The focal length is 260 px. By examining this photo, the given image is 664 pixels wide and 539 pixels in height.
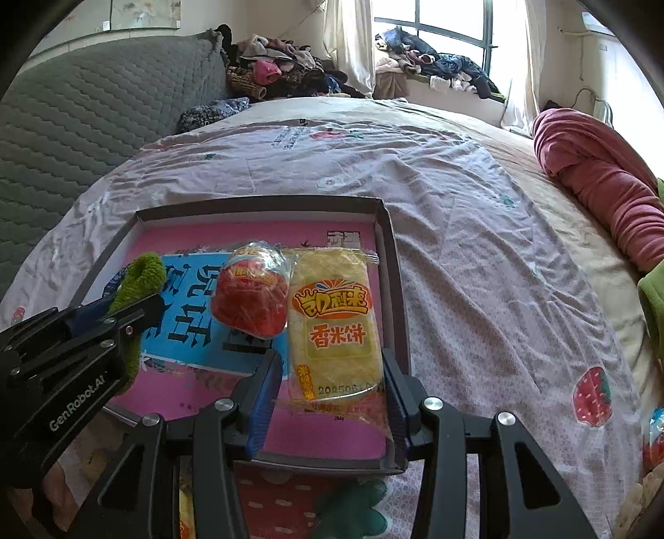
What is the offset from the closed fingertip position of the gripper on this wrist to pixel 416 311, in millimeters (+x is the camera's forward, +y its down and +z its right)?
(57, -20, 65)

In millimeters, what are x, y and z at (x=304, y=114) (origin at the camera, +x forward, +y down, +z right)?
(728, -607, -86)

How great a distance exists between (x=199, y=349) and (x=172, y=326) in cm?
3.8

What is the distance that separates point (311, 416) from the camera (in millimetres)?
136

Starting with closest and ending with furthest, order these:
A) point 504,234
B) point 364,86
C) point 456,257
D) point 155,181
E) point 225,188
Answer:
1. point 456,257
2. point 504,234
3. point 225,188
4. point 155,181
5. point 364,86

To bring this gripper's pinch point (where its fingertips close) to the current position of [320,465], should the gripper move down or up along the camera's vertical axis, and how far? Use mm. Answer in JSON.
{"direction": "down", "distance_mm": 60}

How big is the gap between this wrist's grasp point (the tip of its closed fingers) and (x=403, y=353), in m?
0.041

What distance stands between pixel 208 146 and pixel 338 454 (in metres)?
0.587

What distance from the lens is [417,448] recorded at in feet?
0.197

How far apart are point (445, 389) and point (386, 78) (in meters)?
2.512

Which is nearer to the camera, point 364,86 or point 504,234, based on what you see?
point 504,234

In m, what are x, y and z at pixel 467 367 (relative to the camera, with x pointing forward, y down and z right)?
(0.152, 0.054, 0.095)

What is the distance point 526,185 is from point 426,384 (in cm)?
49.8

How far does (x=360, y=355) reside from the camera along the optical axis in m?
0.100

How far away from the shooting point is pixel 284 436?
12.9cm

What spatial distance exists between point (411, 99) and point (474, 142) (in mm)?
1954

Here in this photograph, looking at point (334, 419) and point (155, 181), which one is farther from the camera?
point (155, 181)

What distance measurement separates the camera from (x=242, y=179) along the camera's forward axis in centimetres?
32.2

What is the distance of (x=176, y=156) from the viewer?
0.444m

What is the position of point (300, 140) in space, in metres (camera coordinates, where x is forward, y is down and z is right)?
(0.446, -0.299, -0.059)

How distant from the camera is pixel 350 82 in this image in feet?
4.956

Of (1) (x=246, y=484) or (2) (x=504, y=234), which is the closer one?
(1) (x=246, y=484)

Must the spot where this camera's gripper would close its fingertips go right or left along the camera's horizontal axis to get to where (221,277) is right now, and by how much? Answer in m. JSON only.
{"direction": "left", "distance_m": 0.066}

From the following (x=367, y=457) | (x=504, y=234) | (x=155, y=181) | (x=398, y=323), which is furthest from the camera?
(x=155, y=181)

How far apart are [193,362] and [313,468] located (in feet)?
0.371

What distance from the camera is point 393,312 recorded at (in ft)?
0.551

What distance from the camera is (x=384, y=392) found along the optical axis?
95 millimetres
